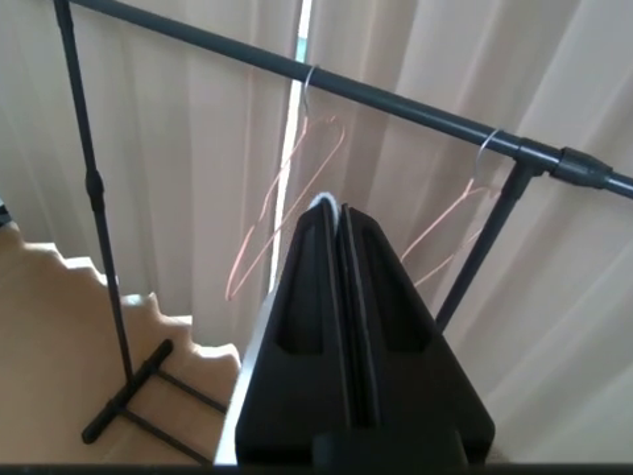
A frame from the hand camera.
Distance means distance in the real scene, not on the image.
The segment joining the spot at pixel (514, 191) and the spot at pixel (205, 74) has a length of 66.2 centimetres.
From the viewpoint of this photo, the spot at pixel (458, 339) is 109.1 centimetres away.
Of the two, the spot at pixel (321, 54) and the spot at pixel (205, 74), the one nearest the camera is the spot at pixel (321, 54).
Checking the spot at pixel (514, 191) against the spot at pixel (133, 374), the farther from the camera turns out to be the spot at pixel (133, 374).
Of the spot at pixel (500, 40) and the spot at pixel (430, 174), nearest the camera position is the spot at pixel (500, 40).
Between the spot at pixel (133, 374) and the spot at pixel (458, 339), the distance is 105.1 centimetres.
